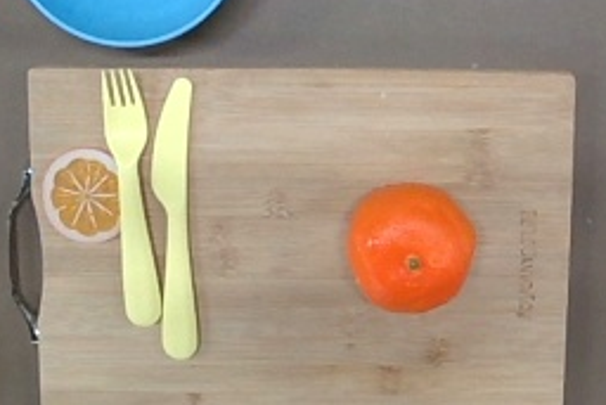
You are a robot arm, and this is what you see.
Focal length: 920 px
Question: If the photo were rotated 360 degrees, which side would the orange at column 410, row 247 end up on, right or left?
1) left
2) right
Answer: 2

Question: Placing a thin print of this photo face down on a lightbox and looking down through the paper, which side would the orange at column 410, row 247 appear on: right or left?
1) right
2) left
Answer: 2

